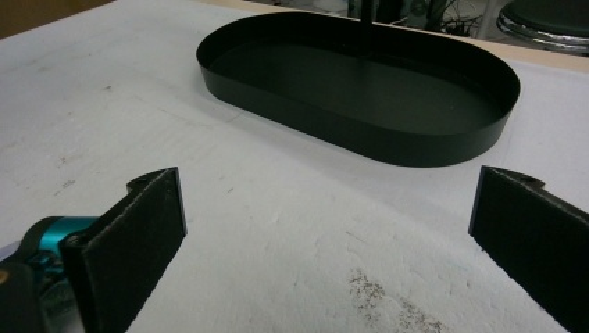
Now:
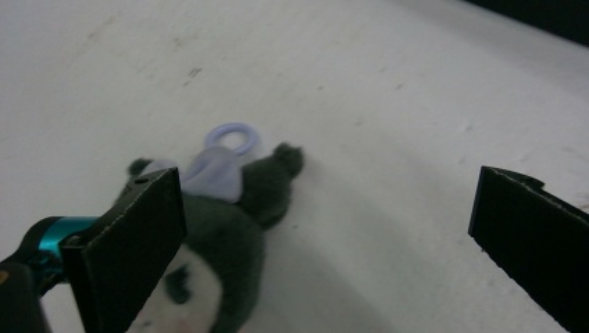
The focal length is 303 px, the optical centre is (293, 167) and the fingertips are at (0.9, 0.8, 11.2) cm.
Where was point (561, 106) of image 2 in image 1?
[348, 200]
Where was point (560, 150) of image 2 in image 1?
[344, 234]
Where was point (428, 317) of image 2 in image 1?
out of view
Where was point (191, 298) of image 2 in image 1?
out of view
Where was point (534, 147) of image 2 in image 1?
[324, 233]
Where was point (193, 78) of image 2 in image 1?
[65, 188]
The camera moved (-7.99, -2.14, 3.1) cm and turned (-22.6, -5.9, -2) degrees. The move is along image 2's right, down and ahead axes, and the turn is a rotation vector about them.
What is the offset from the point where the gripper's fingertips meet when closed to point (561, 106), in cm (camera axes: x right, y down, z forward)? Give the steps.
In image 1: (348, 200)
Lens distortion: small
Without the rotation = (348, 200) rotated by (22.6, 5.9, 2) degrees = (385, 80)
Parallax in x = 385 - 561 = -176 px
Pixels from centre = 385 - 293 = 92 px
Depth = (focal length · move right - pixels from centre · move ahead) / parallax = (303 · (-7.99) - 92 · 3.1) / (-176) = (-2420.97 - 285.2) / (-176) = -2706.17 / (-176) = 15.4 cm
Right of the camera ≈ 13.8 cm
Down from the camera ≈ -3.1 cm
Offset = (right, down, depth) - fingertips = (13.8, -3.1, 15.4) - (0.9, 0.8, 11.2) = (12.9, -3.9, 4.2) cm
Between the fingers? no
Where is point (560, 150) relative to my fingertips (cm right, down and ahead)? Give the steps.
In image 1: (344, 234)
Lens distortion: small
Without the rotation = (344, 234) rotated by (22.6, 5.9, 2) degrees = (376, 115)
Parallax in x = 376 - 560 = -184 px
Pixels from centre = 376 - 293 = 83 px
Depth = (focal length · move right - pixels from centre · move ahead) / parallax = (303 · (-7.99) - 83 · 3.1) / (-184) = (-2420.97 - 257.3) / (-184) = -2678.27 / (-184) = 14.6 cm
Right of the camera = (x - centre x) · depth / focal length = (560 - 293) · 14.6 / 303 = 12.9 cm
Down from the camera = (y - centre y) · depth / focal length = (150 - 167) · 14.6 / 303 = -0.8 cm
Offset = (right, down, depth) - fingertips = (12.9, -0.8, 14.6) - (0.9, 0.8, 11.2) = (12.0, -1.6, 3.4) cm
Between the fingers? no
